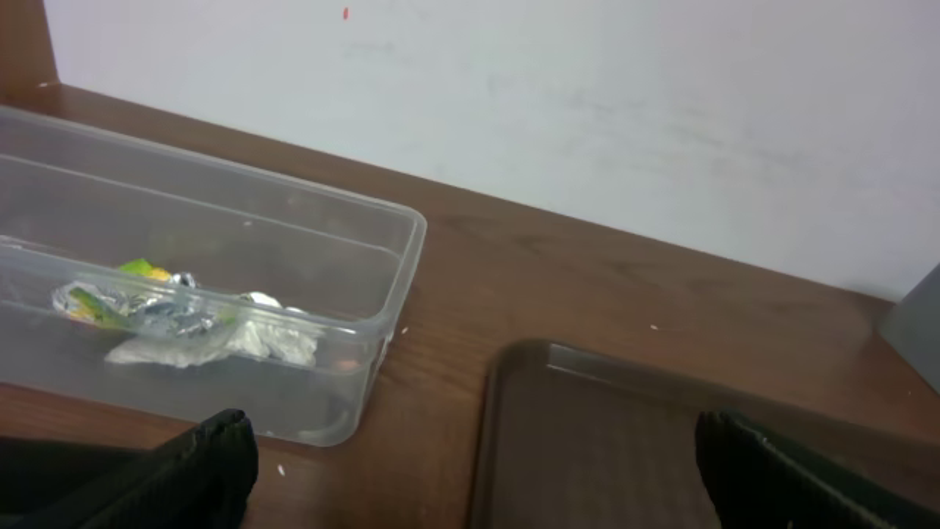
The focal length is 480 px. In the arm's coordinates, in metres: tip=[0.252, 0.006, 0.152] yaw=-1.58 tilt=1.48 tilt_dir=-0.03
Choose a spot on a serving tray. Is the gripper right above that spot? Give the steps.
Serving tray: pixel (617, 440)
Spot straight below the gripper: below the picture
Gap right in the picture ≈ 0.144 m
Gap up in the picture ≈ 0.149 m
Picture right, in the arm's axes = (cos(yaw), sin(yaw)) = (cos(-1.58), sin(-1.58)) = (-0.009, -1.000)
Picture up, in the arm's axes = (-sin(yaw), cos(yaw)) = (1.000, -0.009)
Move = gap right × picture right + gap up × picture up = 0.144 × (-0.009, -1.000) + 0.149 × (1.000, -0.009) = (0.148, -0.145) m
New position = tip + move = (0.252, 0.006) + (0.148, -0.145) = (0.400, -0.139) m
Length of the move = √(0.148² + (-0.145)²) = 0.207 m
Lined up (within 0.02 m)? 0.207 ≥ 0.02, so no
